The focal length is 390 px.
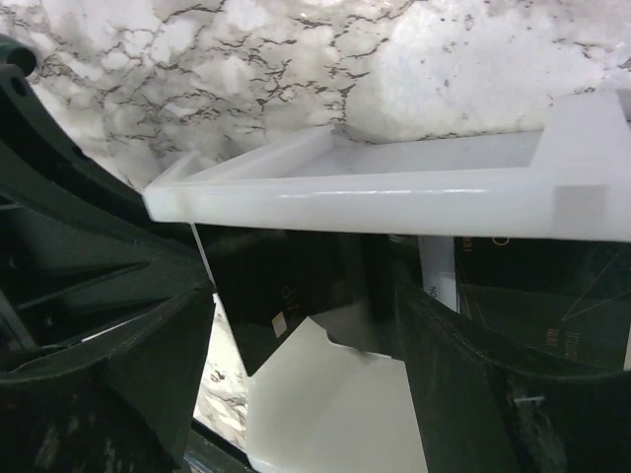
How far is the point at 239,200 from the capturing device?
0.092m

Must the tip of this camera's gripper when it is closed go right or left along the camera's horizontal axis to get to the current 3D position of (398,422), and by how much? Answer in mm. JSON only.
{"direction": "right", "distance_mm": 36}

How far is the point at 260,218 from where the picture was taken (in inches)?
3.58

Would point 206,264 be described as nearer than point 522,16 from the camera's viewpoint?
No

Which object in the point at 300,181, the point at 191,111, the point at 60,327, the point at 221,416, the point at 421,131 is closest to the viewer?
the point at 300,181

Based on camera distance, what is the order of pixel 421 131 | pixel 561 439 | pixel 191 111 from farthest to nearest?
pixel 191 111
pixel 421 131
pixel 561 439

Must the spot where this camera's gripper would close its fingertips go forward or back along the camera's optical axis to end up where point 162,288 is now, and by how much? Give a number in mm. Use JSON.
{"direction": "forward", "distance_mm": 21}

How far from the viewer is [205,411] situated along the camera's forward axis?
35.2 centimetres

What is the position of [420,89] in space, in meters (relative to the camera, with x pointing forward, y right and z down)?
(0.135, 0.036, -0.053)

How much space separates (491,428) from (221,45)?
17.2cm

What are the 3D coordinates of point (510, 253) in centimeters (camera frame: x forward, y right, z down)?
(13.2, 6.6, 0.5)

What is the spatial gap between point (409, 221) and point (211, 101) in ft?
0.482

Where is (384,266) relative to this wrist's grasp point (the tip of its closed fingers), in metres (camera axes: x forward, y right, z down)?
(0.004, 0.032, -0.009)

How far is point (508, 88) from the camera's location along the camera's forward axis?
0.397ft

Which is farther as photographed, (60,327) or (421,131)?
(60,327)

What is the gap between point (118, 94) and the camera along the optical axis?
8.59 inches

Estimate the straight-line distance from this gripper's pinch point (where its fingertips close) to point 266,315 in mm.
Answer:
29

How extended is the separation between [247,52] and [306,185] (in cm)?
10.9

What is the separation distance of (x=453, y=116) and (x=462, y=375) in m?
0.091

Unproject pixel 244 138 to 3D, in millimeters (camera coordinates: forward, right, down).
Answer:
(185, -36, -48)

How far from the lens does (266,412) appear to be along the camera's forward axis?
0.519 feet

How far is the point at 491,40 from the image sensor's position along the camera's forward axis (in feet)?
0.387

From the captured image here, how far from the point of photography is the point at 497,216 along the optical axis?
0.209ft

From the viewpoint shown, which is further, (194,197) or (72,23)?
(72,23)

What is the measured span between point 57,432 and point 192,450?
0.421m

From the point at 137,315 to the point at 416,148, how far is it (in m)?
0.137

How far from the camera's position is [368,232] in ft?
0.256
